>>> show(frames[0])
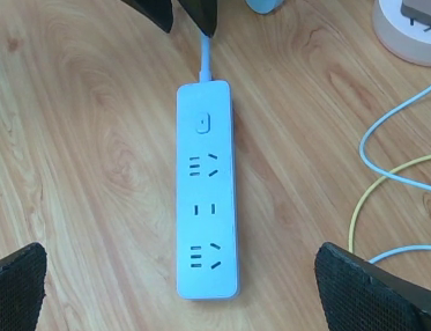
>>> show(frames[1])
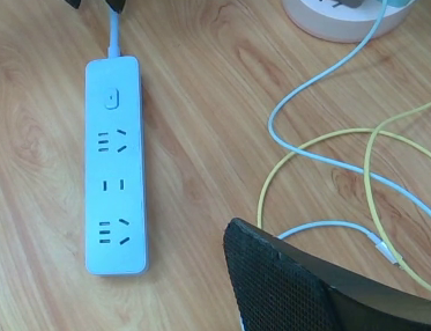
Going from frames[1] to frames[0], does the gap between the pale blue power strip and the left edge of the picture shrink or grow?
grow
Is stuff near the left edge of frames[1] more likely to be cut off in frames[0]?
no
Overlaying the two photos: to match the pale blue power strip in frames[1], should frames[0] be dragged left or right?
left
